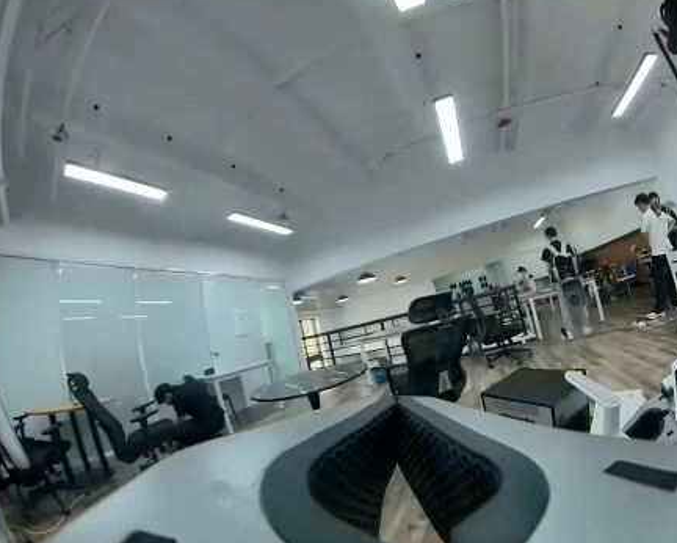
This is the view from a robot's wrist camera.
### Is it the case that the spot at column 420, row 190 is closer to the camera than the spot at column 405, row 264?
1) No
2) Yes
2

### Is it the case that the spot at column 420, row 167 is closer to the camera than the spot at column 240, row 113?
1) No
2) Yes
1

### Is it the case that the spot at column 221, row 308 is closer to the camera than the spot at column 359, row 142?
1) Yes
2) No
2

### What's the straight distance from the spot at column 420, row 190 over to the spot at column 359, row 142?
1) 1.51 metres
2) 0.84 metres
1

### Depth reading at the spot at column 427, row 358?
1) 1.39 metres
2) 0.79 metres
1

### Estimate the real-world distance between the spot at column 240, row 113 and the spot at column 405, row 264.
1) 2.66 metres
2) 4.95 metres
2

